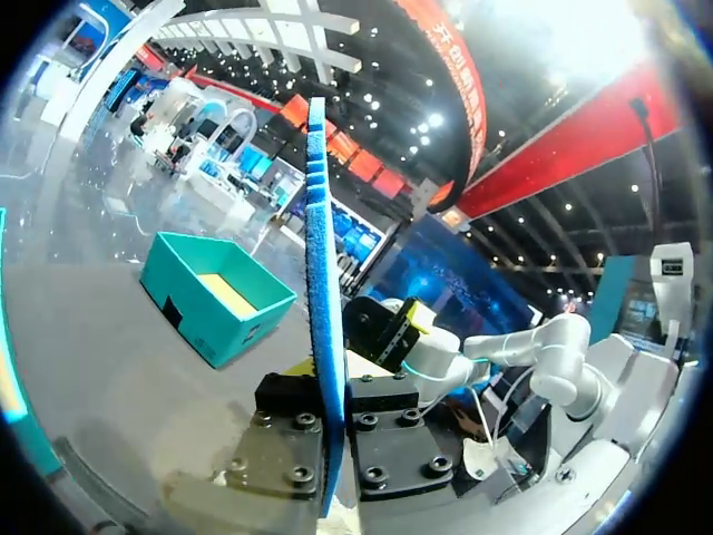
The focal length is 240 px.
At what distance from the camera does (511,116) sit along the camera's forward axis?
3170mm

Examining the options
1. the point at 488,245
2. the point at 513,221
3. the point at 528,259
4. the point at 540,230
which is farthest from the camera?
the point at 488,245

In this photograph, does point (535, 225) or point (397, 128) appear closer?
point (535, 225)

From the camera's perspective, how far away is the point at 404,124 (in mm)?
5282

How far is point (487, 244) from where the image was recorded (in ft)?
22.575

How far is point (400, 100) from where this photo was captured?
15.213ft

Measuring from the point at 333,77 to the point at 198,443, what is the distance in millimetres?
7242

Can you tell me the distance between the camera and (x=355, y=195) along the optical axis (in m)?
6.748

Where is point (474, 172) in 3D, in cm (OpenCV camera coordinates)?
(318.9, -241.8, 507.7)

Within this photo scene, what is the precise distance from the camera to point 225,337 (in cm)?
39.3

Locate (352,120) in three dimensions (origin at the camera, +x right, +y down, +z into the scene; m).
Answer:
(0.108, -4.616, 6.454)

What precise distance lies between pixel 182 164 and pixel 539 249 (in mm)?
9793

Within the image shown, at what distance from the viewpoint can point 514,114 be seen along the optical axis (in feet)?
10.109

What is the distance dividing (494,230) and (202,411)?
7.740 meters

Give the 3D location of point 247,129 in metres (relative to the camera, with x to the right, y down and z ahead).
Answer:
(-2.699, -3.652, 5.106)

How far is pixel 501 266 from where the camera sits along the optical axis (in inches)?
261.04

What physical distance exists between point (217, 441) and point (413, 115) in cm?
632.8

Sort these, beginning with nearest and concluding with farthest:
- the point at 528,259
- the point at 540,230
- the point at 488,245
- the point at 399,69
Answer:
the point at 399,69 → the point at 540,230 → the point at 528,259 → the point at 488,245

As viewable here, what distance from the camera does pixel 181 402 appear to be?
0.264 metres

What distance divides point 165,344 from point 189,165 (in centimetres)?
592.8

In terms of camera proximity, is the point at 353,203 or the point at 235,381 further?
the point at 353,203

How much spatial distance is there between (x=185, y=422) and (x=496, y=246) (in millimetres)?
8334

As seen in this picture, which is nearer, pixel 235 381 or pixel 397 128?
pixel 235 381
